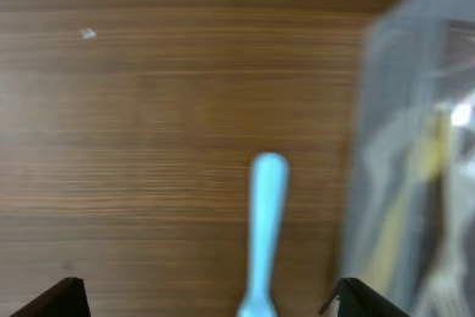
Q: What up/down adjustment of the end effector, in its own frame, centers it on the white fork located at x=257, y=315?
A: Down by 0.158 meters
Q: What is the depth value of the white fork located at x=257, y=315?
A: About 0.288 meters
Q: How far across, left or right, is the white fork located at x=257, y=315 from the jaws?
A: Right by 0.031 meters
